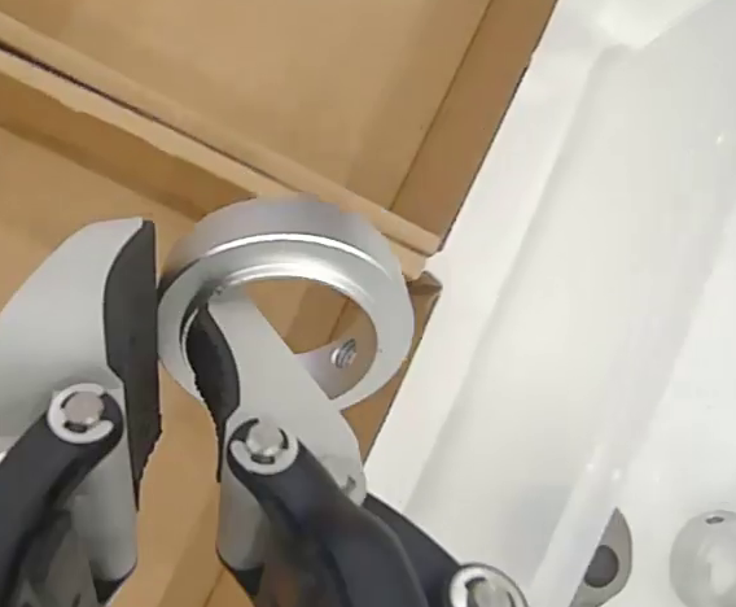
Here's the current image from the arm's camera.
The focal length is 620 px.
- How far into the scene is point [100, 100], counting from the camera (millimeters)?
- around 187 mm
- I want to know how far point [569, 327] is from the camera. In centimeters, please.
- around 32.2 cm
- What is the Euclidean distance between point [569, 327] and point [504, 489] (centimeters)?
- around 8.0 cm
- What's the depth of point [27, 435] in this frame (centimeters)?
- around 7.5 cm
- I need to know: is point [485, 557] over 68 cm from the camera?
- no
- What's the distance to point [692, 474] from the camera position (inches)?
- around 13.5 in
